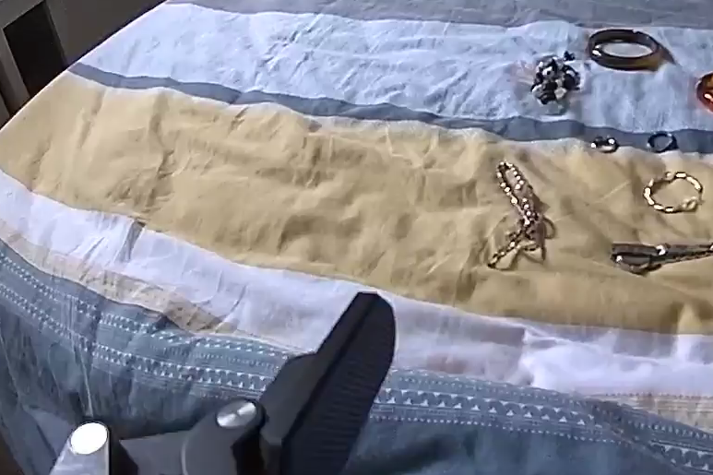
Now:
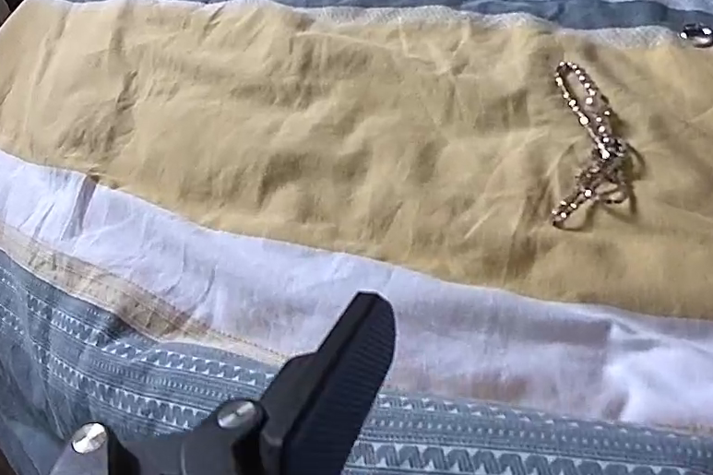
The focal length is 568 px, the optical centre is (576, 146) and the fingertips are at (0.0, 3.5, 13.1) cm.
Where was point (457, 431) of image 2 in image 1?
[411, 381]
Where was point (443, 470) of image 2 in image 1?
[399, 403]
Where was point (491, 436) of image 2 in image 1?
[433, 384]
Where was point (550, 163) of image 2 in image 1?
[489, 228]
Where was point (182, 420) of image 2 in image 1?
[216, 378]
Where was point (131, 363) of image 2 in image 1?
[176, 345]
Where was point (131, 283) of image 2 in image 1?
[176, 295]
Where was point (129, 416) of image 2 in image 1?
[171, 379]
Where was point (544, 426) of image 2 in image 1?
[471, 382]
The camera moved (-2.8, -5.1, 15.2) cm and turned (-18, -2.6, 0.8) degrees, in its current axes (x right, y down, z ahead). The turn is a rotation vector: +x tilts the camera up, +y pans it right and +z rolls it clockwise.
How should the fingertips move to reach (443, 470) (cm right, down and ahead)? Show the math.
Match in image 1: (399, 403)
Lens distortion: large, but it mostly cancels out here
Corrected for the turn = (399, 403) rotated by (18, 2.6, -0.8) degrees = (443, 209)
Shift in y = 209 − 470 = -261 px
Pixels from centre = 209 − 146 = 63 px
Depth = (focal length × move down − pixels from centre × move ahead) / shift = (568 × (-5.1) − 63 × 15.2) / (-261) = (-2896.8 − 957.6) / (-261) = -3854.4 / (-261) = 14.8 cm
Right of the camera ≈ -4.0 cm
Down from the camera ≈ 9.8 cm
From the fingertips = (right, down, depth) − fingertips = (-4.0, 9.8, 14.8) − (0.0, 3.5, 13.1) = (-4.0, 6.3, 1.7) cm
Is that point where the fingertips would close? no
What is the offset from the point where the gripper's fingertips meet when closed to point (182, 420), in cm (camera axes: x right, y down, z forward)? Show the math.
Match in image 1: (216, 378)
Lens distortion: large, but it mostly cancels out here
Corrected for the turn = (216, 378) rotated by (18, 2.6, -0.8) degrees = (277, 189)
Shift in y = 189 − 420 = -231 px
Pixels from centre = 189 − 146 = 43 px
Depth = (focal length × move down − pixels from centre × move ahead) / shift = (568 × (-5.1) − 43 × 15.2) / (-231) = (-2896.8 − 653.6) / (-231) = -3550.4 / (-231) = 15.4 cm
Right of the camera ≈ -14.6 cm
Down from the camera ≈ 10.2 cm
From the fingertips = (right, down, depth) − fingertips = (-14.6, 10.2, 15.4) − (0.0, 3.5, 13.1) = (-14.6, 6.7, 2.3) cm
Is that point where the fingertips would close? no
